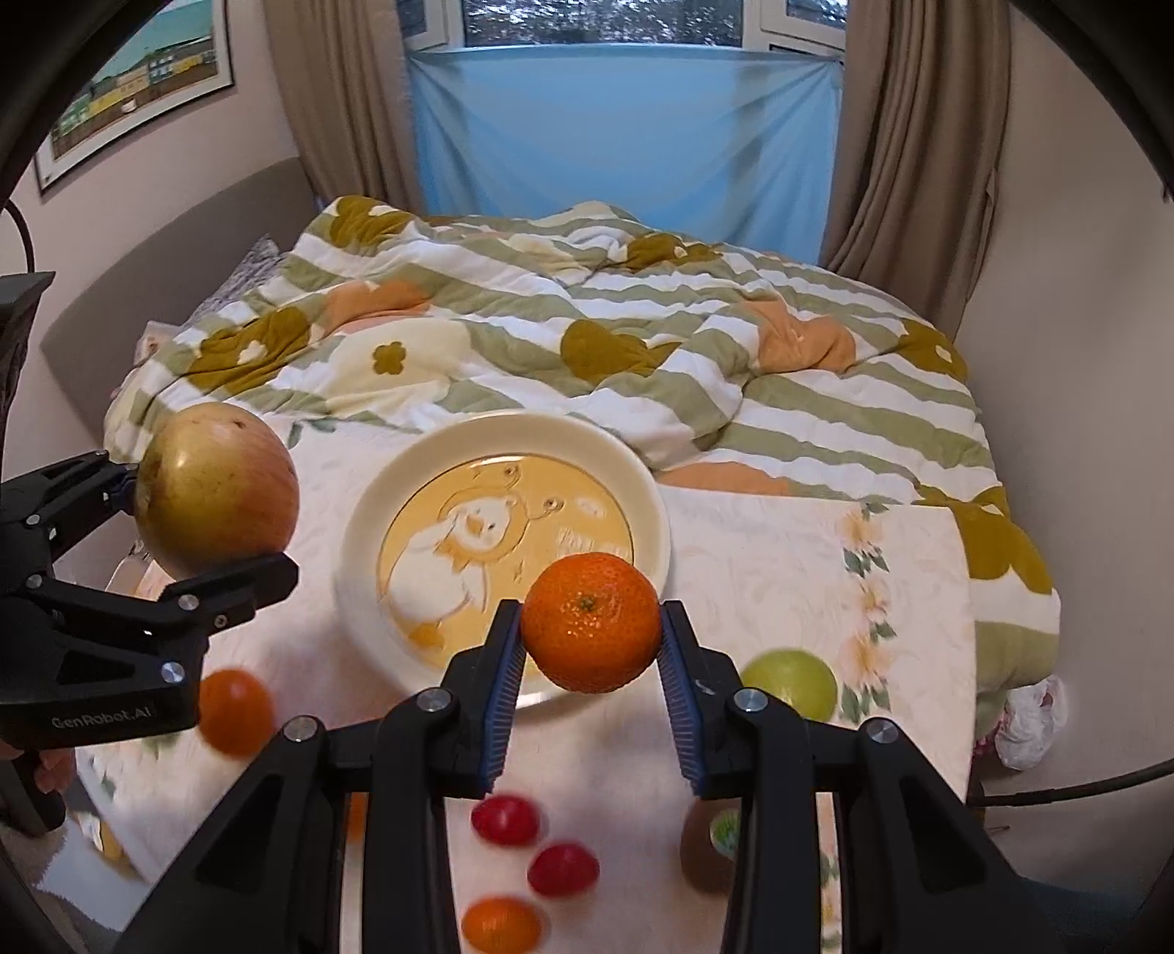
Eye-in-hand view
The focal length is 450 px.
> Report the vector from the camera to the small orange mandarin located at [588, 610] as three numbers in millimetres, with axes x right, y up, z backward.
(0, -25, -103)
